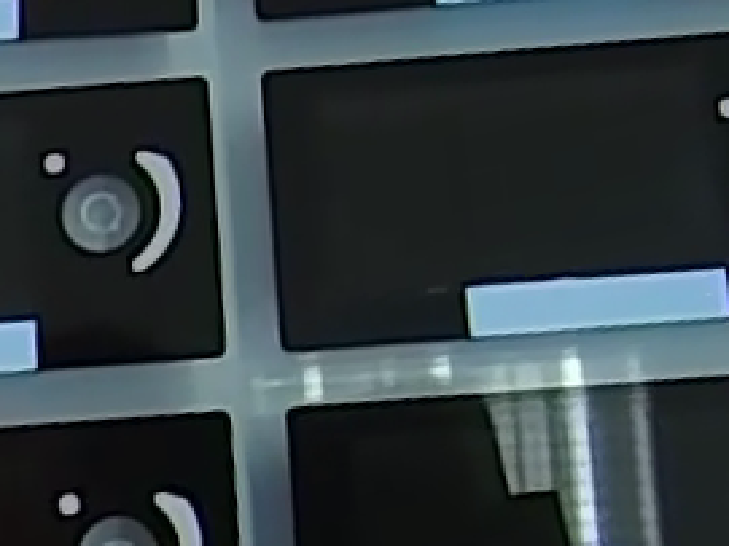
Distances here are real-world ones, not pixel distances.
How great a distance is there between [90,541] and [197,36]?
0.05 meters

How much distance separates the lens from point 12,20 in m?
0.15

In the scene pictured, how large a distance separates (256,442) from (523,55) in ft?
0.15

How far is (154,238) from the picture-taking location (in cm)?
15.0

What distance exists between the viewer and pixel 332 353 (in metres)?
0.15

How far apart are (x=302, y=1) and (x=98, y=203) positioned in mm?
28

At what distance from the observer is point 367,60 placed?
0.15 m

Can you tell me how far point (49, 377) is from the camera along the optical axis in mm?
148

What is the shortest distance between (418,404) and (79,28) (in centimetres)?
5.0

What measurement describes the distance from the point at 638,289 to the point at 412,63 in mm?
30

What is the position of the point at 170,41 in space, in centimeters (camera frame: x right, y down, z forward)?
(-1.9, -2.3, 15.3)

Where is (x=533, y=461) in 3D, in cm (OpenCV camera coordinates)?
(1.5, 1.7, 14.8)

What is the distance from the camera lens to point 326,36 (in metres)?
0.15

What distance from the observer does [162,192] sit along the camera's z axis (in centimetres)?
15.1

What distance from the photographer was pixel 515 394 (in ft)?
0.49

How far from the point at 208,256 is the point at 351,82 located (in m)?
0.02

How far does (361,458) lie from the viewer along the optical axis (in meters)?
0.15

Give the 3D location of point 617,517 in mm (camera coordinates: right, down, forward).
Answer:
(23, 22, 147)
